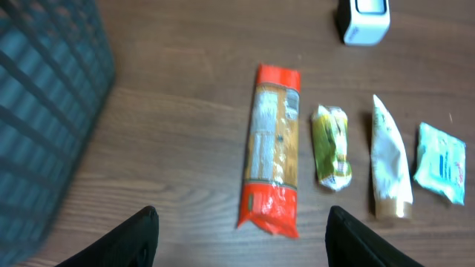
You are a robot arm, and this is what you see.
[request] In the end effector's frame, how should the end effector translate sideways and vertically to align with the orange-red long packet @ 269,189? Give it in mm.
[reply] right by 46 millimetres; down by 153 millimetres
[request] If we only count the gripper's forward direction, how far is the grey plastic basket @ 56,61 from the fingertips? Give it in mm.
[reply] 194 millimetres
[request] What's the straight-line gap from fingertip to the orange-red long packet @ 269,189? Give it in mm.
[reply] 262 millimetres
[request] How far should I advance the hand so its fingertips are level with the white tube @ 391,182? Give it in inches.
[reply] 9.0 inches
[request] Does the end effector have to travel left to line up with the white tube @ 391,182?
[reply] no
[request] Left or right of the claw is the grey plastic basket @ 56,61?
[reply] left
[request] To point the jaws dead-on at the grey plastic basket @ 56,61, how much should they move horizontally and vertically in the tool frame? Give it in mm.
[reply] left by 195 millimetres; up by 29 millimetres
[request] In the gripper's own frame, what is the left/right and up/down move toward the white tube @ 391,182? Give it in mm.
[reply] right by 237 millimetres; down by 157 millimetres
